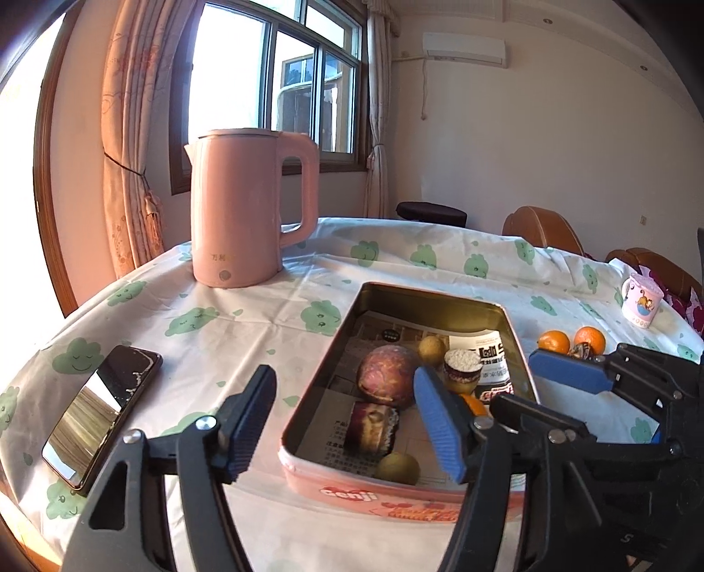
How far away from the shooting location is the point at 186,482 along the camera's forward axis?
47mm

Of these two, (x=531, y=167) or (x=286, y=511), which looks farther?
(x=531, y=167)

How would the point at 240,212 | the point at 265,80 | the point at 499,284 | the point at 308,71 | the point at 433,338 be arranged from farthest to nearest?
the point at 308,71 > the point at 265,80 > the point at 499,284 > the point at 240,212 > the point at 433,338

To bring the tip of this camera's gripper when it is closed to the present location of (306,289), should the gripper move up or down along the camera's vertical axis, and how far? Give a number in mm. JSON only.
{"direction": "up", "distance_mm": 50}

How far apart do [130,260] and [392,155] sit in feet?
7.883

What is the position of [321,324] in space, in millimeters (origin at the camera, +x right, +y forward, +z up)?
(-24, 281, -25)

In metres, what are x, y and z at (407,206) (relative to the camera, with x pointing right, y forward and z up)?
(0.524, 2.092, 0.784)

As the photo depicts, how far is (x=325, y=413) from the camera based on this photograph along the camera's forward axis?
7.18 inches

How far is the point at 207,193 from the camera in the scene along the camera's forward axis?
11.47 inches

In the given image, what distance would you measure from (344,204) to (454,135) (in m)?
1.279

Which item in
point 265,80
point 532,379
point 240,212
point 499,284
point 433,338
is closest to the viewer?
point 532,379

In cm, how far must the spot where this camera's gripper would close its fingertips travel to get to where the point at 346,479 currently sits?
5.4

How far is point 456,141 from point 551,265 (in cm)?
225.9

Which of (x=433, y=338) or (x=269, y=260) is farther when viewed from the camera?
(x=269, y=260)

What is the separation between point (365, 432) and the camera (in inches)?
5.52

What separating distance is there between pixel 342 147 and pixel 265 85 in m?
1.053

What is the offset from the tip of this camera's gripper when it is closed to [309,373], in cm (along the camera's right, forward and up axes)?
(-2.9, 8.8, -2.6)

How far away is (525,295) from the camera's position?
369 millimetres

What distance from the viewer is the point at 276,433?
16.5 centimetres

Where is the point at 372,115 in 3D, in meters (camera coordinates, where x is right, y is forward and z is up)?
(0.237, 1.904, 1.599)

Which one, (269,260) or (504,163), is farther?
(504,163)

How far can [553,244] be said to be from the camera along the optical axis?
1063 mm

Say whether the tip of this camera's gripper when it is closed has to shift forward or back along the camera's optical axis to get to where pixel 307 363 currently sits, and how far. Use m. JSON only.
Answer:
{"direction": "forward", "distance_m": 0.099}

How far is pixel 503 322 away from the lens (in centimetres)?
23.2

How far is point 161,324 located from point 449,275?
40.4cm

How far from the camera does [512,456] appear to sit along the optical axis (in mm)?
60

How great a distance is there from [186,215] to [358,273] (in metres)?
0.903
